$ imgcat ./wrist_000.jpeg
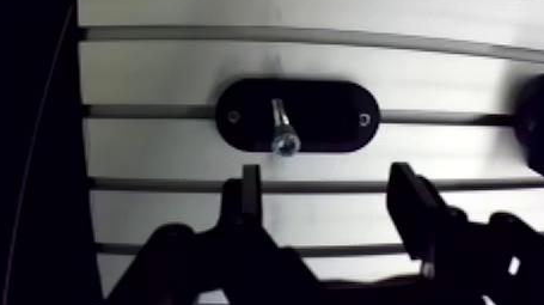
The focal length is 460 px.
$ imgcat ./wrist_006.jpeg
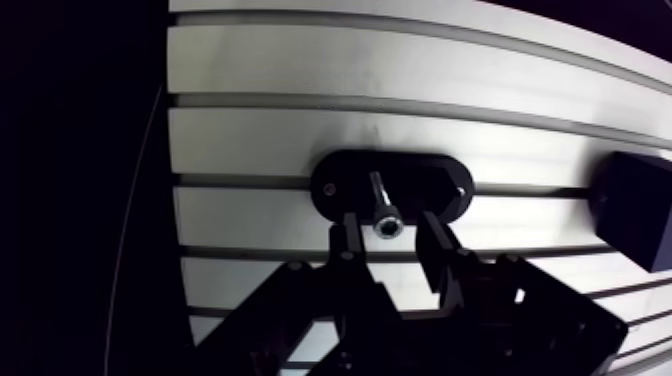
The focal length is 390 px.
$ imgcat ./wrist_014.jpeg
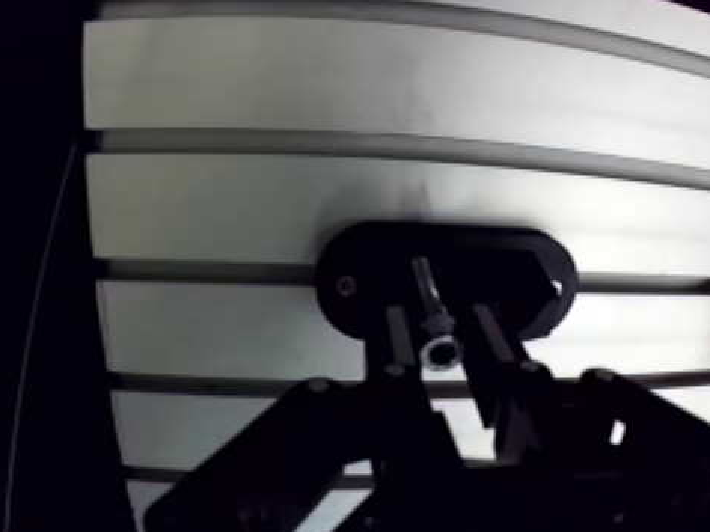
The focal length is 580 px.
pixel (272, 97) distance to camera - 198 mm
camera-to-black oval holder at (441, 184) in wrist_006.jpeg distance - 229 mm
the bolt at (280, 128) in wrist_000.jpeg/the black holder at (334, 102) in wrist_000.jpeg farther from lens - The black holder
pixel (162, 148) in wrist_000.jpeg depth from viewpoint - 292 mm
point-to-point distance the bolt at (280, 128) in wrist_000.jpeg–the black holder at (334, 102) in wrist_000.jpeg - 55 mm
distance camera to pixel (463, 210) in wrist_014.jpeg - 218 mm
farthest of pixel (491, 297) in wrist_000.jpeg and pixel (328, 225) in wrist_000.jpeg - Pixel (328, 225) in wrist_000.jpeg
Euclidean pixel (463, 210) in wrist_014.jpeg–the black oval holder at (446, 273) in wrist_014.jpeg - 26 mm
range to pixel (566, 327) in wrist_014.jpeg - 238 mm
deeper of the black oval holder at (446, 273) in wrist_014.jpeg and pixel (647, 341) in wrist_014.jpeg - Pixel (647, 341) in wrist_014.jpeg
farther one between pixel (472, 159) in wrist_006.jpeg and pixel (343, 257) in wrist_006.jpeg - Pixel (472, 159) in wrist_006.jpeg
